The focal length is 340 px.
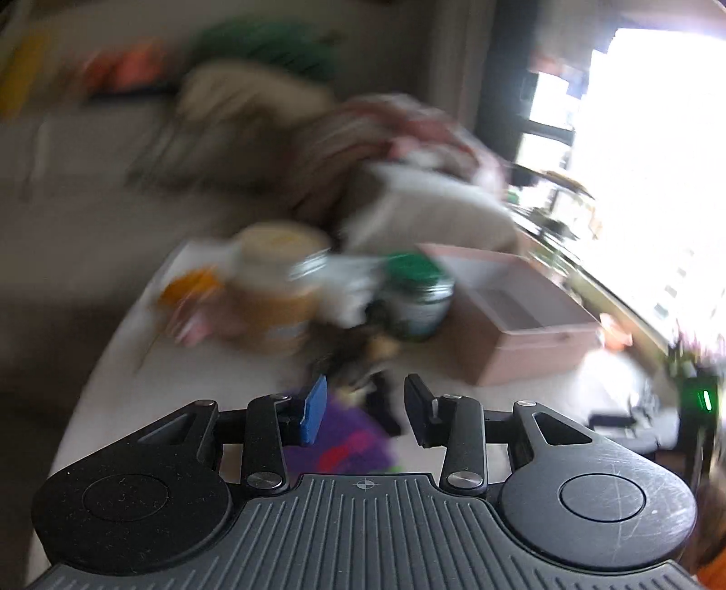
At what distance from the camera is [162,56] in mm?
793

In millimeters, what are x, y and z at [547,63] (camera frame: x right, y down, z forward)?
(1107, -1460, 1492)

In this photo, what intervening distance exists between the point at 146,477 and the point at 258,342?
0.241 metres

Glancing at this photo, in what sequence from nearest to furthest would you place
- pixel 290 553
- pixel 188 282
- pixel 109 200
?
pixel 290 553, pixel 188 282, pixel 109 200

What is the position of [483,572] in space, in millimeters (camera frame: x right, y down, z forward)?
(18, 42, 38)

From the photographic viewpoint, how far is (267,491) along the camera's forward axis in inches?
2.28

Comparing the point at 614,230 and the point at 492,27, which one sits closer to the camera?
the point at 492,27

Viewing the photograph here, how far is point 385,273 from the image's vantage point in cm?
32.8

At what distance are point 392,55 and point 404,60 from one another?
4.8 centimetres

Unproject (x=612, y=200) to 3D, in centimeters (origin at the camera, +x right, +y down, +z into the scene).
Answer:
(201.3, -82.0, 217.5)

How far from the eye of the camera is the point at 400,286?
32.1 centimetres

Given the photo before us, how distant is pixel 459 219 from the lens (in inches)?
20.25

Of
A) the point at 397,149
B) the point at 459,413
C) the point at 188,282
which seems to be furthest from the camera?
the point at 397,149

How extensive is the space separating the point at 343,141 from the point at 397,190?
307mm

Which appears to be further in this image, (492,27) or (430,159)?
(492,27)

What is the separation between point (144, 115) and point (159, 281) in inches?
32.63

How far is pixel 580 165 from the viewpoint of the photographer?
96.96 inches

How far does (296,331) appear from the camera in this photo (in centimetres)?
29.2

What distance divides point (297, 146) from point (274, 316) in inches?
25.92

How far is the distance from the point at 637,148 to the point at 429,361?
2.828 meters

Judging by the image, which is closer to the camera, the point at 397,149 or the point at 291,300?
the point at 291,300

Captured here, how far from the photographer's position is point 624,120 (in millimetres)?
1875

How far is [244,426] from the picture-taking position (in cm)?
8.6
